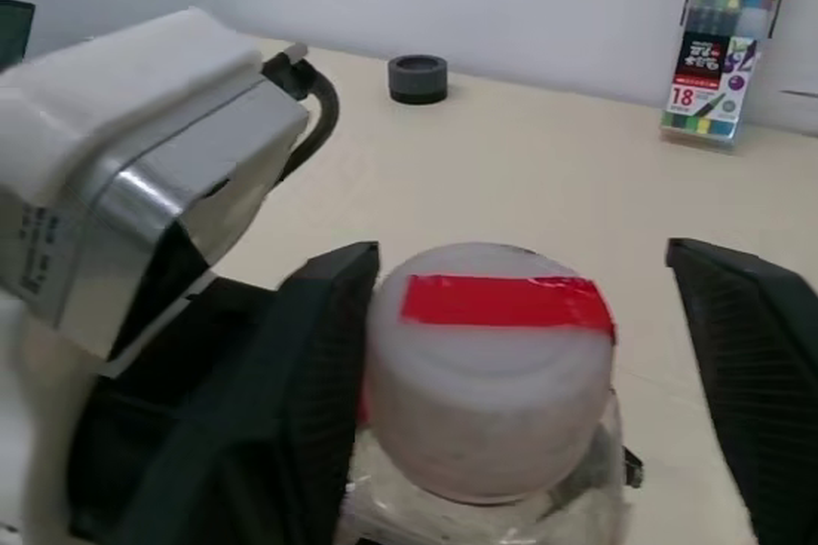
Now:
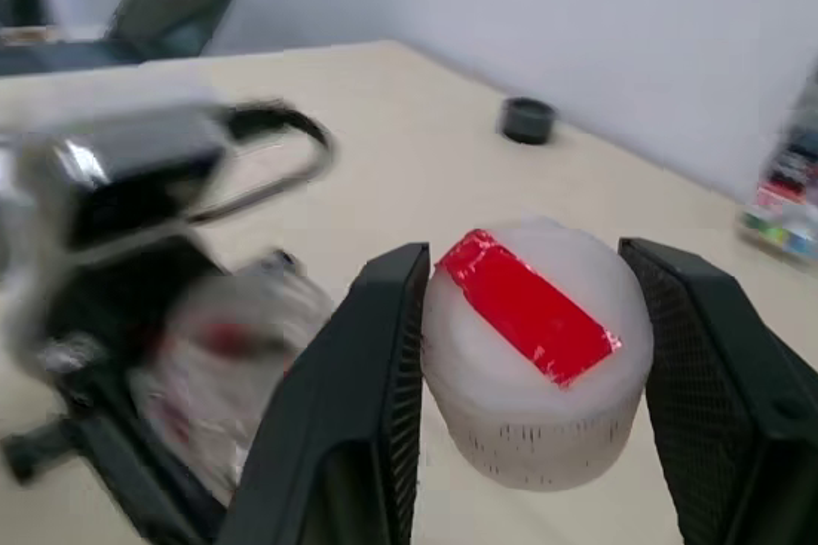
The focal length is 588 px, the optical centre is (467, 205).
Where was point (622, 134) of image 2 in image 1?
[517, 68]
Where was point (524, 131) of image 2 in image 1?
[418, 90]
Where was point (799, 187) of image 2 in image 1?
[712, 74]
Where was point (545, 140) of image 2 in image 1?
[443, 94]
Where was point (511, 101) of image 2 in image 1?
[395, 62]
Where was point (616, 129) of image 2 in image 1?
[510, 65]
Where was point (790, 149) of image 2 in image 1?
[695, 38]
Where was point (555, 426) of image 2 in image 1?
moved
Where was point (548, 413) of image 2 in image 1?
moved
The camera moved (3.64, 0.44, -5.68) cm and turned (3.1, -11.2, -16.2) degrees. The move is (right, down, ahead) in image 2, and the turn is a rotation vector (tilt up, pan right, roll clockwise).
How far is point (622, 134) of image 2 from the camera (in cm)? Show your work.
Same point in image 1: (517, 68)
Lens distortion: small
Corrected for the turn = (517, 68) rotated by (-3.1, 11.2, 16.2) degrees = (667, 132)
Parallax in x = 667 - 622 = 45 px
Pixels from centre = 667 - 467 = 200 px
Depth = (focal length · move right - pixels from centre · move ahead) / parallax = (588 · 3.64 - 200 · (-5.68)) / 45 = (2140.32 - (-1136)) / 45 = 3276.32 / 45 = 72.8 cm
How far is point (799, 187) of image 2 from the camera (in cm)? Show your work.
Same point in image 1: (712, 74)
Lens distortion: small
Corrected for the turn = (712, 74) rotated by (-3.1, 11.2, 16.2) degrees = (883, 192)
Parallax in x = 883 - 799 = 84 px
Pixels from centre = 883 - 467 = 416 px
Depth = (focal length · move right - pixels from centre · move ahead) / parallax = (588 · 3.64 - 416 · (-5.68)) / 84 = (2140.32 - (-2362.88)) / 84 = 4503.2 / 84 = 53.6 cm
